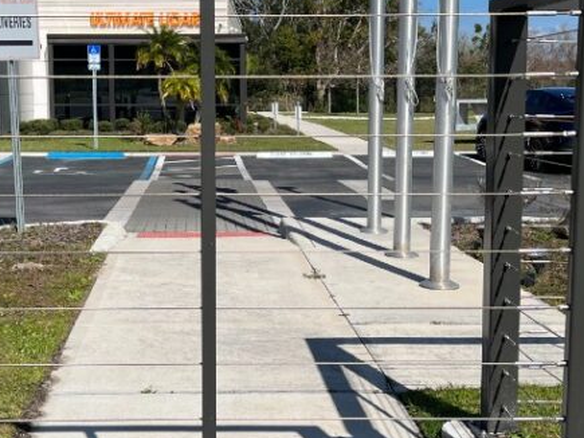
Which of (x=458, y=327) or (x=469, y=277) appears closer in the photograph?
(x=458, y=327)

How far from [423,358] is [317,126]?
88.2 ft

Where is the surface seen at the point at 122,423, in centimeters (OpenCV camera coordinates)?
(-98, 118, 534)

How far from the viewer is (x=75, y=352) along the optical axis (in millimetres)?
6663

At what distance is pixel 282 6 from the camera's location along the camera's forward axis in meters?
52.2

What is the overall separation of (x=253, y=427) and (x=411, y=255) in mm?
5958

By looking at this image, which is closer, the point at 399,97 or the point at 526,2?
the point at 526,2

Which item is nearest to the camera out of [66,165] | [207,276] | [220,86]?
[207,276]

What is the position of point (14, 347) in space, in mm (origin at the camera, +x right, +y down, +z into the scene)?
(-2070, 955, 6821)

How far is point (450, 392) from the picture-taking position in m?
5.95

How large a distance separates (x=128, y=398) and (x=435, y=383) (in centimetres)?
199

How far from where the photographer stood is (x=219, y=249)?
11.2 metres

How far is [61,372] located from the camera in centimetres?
627

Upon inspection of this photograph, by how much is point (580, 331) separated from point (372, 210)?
934 centimetres

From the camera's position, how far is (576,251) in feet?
10.5

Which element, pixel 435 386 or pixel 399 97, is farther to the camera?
pixel 399 97

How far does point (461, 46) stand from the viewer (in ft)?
36.9

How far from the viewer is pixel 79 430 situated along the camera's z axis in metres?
5.19

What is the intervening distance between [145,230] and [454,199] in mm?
5401

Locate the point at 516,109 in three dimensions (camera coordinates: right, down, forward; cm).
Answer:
(105, -52, 454)

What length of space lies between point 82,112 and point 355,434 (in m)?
27.4

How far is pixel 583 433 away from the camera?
10.6 ft

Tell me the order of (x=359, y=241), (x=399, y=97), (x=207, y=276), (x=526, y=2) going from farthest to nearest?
(x=359, y=241) > (x=399, y=97) > (x=526, y=2) > (x=207, y=276)
